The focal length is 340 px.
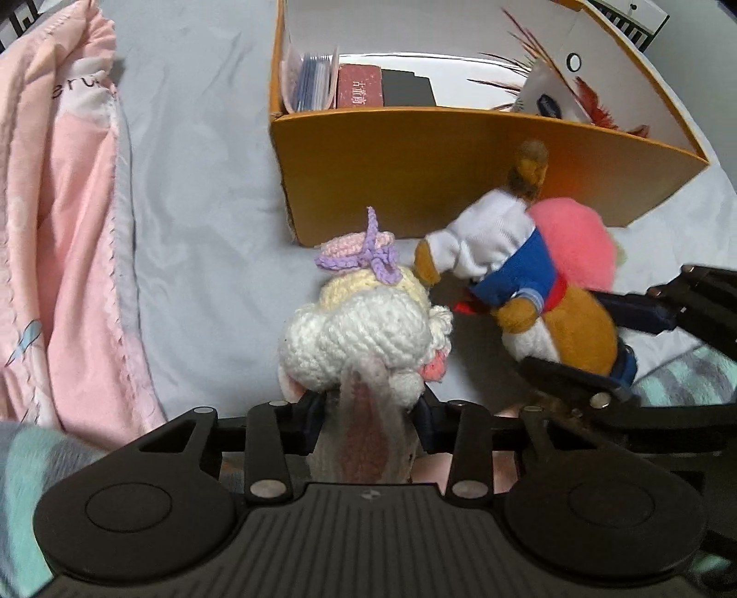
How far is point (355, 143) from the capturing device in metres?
0.13

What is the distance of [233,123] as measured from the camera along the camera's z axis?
0.780 ft

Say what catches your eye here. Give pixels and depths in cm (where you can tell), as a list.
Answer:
- grey bedsheet [194, 258]: 20.4 cm
- red booklet [359, 88]: 15.2 cm
- open orange box [414, 165]: 14.8 cm
- crocheted bunny [364, 331]: 11.4 cm
- pink blanket [55, 229]

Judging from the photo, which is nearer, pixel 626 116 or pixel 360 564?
pixel 360 564

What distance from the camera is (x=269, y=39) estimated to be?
0.28 meters

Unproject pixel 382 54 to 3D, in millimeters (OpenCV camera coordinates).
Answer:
(12, -246, 269)

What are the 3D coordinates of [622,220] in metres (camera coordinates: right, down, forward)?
(0.219, -0.076, 0.234)

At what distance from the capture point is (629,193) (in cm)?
18.7

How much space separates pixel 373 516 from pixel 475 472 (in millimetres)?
25

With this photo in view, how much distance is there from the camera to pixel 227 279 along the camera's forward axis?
20.3cm

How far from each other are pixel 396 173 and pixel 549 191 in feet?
0.33

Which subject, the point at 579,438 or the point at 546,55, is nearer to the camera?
the point at 579,438

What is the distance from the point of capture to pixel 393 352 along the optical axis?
114 millimetres

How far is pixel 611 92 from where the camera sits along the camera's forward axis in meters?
0.21

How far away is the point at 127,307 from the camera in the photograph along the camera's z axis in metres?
0.18

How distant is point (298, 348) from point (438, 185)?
0.11 m

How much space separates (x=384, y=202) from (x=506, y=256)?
72 mm
